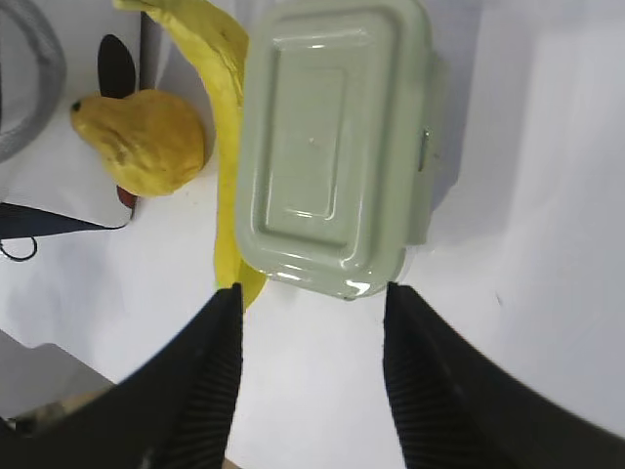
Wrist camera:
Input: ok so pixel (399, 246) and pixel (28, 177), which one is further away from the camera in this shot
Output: Pixel (28, 177)
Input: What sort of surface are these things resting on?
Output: They are on a plain, whitish flat surface.
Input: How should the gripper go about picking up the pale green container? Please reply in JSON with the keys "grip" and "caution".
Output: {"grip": "Hold it firmly by two opposite sides and lift it straight up, keeping it level", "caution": "Its smooth surface may slip, and it sits right against a long yellow item that could be knocked"}
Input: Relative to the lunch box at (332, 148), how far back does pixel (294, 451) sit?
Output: 104 mm
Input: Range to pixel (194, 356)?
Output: 85 mm
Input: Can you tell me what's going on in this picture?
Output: A dark two-fingered gripper reaches in over a pale surface holding several objects, some of them brightly coloured.
